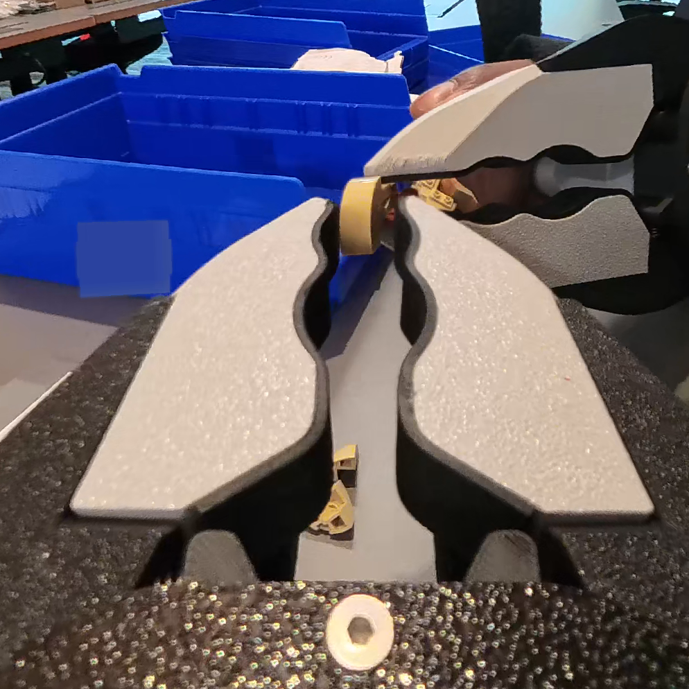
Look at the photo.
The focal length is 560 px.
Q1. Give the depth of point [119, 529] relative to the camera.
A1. around 6.6 centimeters

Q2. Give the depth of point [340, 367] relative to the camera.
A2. around 31.4 centimeters

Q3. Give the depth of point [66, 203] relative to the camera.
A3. around 33.1 centimeters

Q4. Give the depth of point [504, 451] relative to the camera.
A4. around 7.2 centimeters

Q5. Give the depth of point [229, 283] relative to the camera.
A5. around 9.7 centimeters

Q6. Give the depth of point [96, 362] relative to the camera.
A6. around 8.5 centimeters

